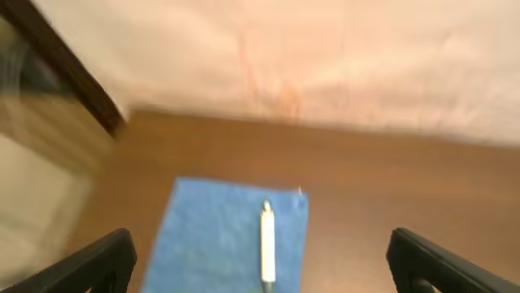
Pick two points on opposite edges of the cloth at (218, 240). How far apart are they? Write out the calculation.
Physical span ≈ 27.8 cm
Endpoints: (158, 234), (303, 250)
Span in the image = √((303 - 158)² + (250 - 234)²) = 146 px
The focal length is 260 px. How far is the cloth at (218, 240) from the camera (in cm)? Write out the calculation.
Distance from the camera = focal length × physical span / span in the image = 260 × 27.8 / 146 = 49.5 cm
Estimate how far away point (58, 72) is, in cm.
58.6
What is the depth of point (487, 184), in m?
0.523
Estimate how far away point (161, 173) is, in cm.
56.6
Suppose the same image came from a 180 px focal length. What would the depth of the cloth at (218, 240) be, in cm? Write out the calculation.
Distance from the camera = focal length × physical span / span in the image = 180 × 27.8 / 146 = 34.3 cm
